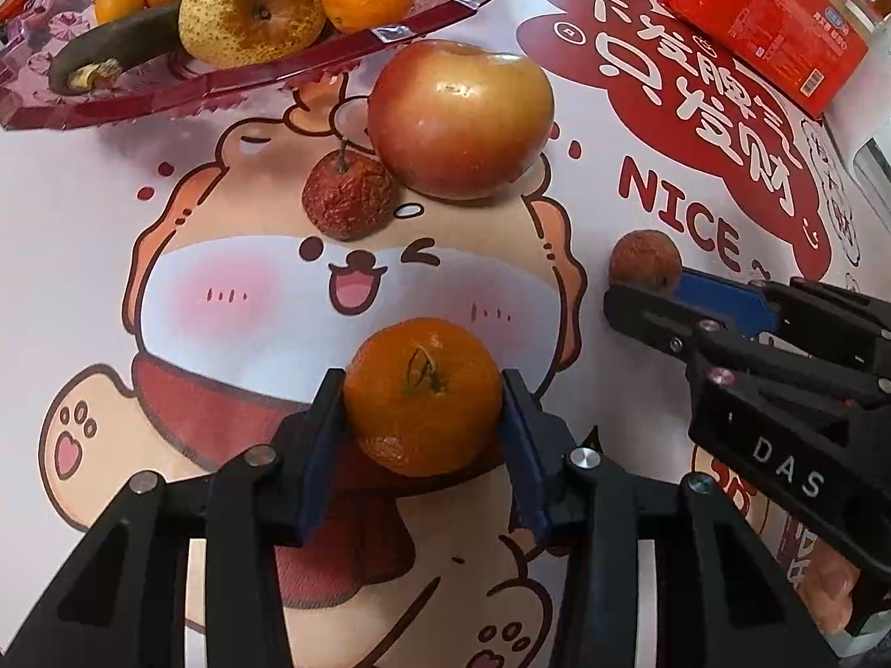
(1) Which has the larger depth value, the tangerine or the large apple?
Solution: The large apple, it's more distant.
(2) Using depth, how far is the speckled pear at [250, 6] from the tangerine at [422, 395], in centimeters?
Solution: It's about 16.1 centimetres.
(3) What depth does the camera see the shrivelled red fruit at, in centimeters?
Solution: About 12.9 centimetres from the camera.
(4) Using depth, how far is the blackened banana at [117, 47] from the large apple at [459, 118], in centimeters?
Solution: About 15.6 centimetres, straight-line.
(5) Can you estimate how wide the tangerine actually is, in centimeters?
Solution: Probably around 4.2 centimetres.
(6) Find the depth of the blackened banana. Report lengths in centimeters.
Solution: Looks like 12.0 centimetres.
